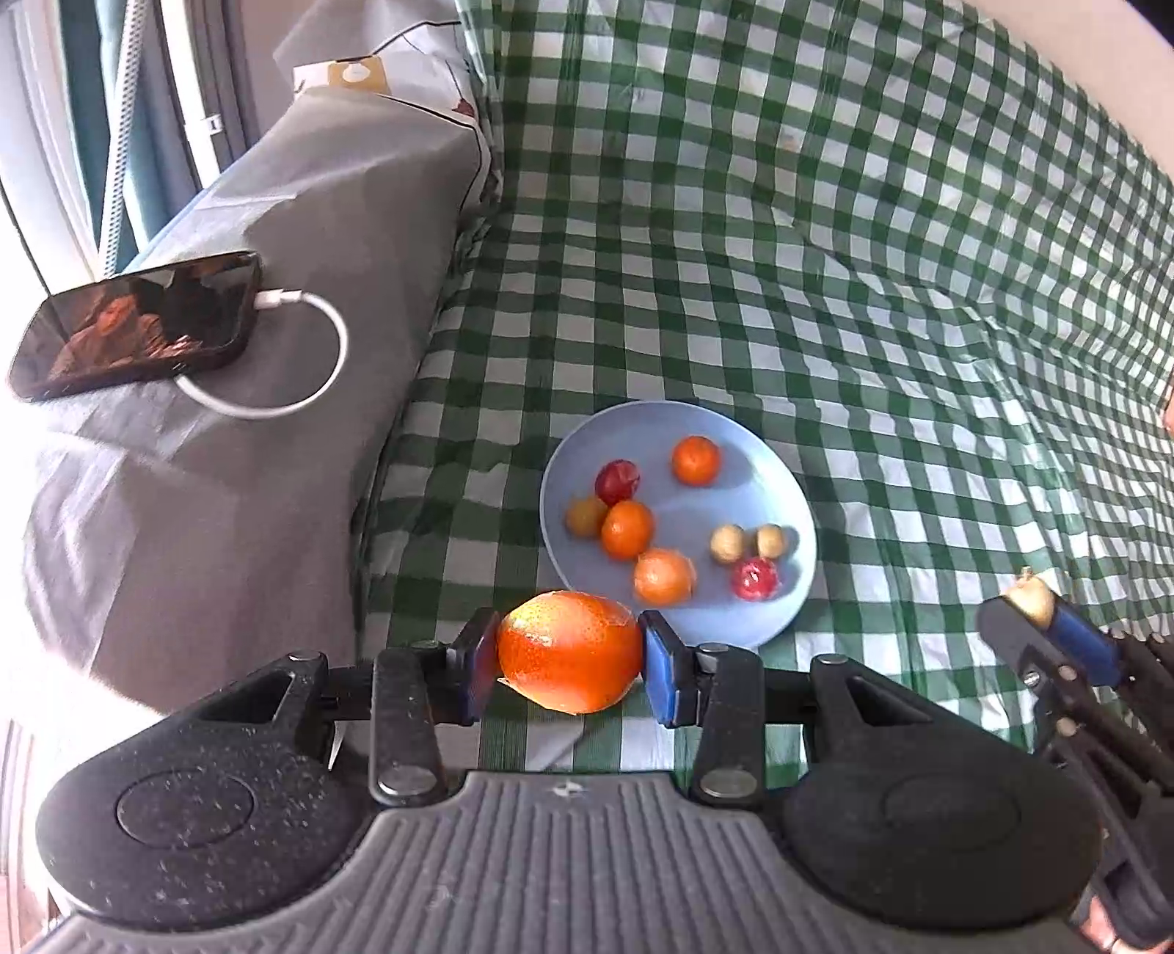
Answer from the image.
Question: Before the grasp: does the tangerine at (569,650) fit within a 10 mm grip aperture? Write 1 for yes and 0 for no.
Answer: 0

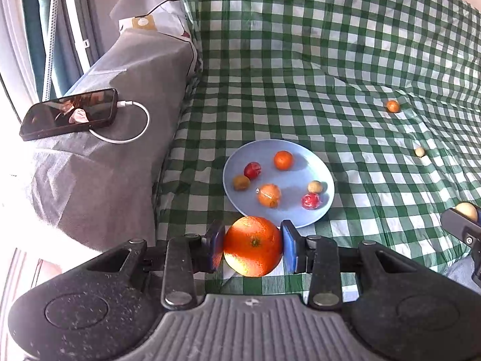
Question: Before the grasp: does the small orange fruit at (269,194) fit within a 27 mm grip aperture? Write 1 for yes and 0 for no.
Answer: 0

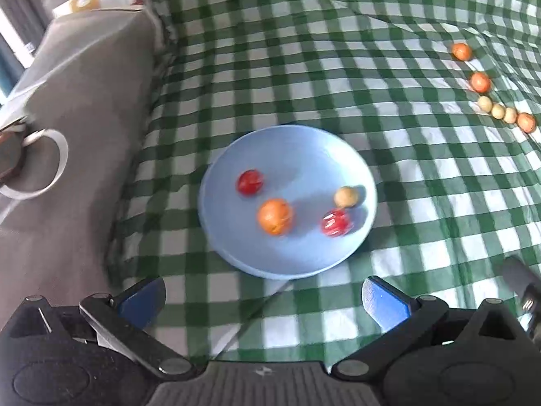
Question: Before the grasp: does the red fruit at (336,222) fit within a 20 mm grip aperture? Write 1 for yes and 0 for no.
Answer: 0

